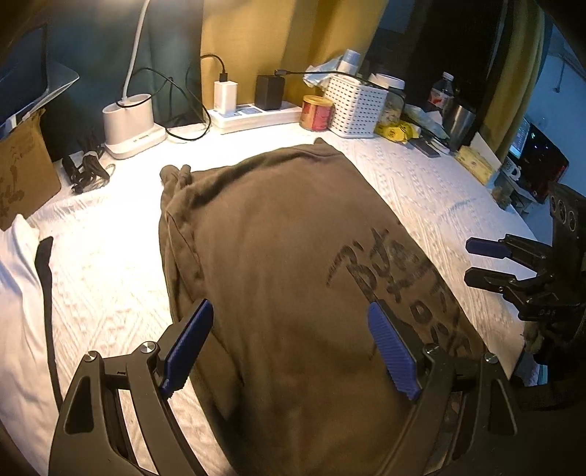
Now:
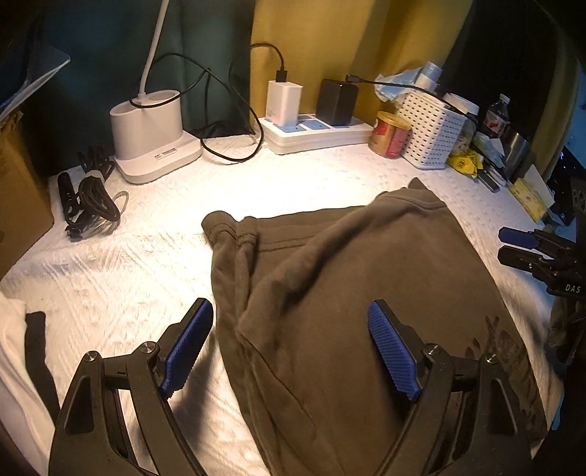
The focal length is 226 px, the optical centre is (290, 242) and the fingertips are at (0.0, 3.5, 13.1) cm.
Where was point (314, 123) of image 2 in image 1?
[251, 109]
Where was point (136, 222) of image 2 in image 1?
[120, 180]
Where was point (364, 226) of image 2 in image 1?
[257, 165]
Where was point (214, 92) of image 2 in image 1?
[176, 94]
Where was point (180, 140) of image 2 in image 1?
[152, 129]
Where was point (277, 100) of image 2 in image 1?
[219, 95]
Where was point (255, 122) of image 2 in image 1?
[205, 113]
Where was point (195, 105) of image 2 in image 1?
[162, 104]
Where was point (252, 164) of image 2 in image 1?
[200, 142]
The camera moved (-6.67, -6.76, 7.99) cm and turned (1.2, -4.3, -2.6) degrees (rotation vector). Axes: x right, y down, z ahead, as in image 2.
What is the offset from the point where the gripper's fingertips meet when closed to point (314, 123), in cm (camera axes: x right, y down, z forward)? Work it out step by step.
In image 1: (251, 109)
Lens distortion: too large to triangulate
Estimated depth ≈ 28.1 cm
Right of the camera ≈ 3.3 cm
Down from the camera ≈ -16.5 cm
Offset = (right, down, depth) − fingertips = (3.3, -16.5, 28.1) − (0.0, 3.5, 13.1) = (3.3, -20.0, 15.0) cm
Would the fingertips close on that exact spot? no
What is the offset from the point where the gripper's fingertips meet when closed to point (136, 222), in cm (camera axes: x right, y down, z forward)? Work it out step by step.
In image 1: (120, 180)
Lens distortion: too large to triangulate
Estimated depth ≈ 15.8 cm
Right of the camera ≈ -13.1 cm
Down from the camera ≈ -1.7 cm
Offset = (right, down, depth) − fingertips = (-13.1, -1.7, 15.8) − (0.0, 3.5, 13.1) = (-13.1, -5.2, 2.7) cm
Would the fingertips close on that exact spot? no
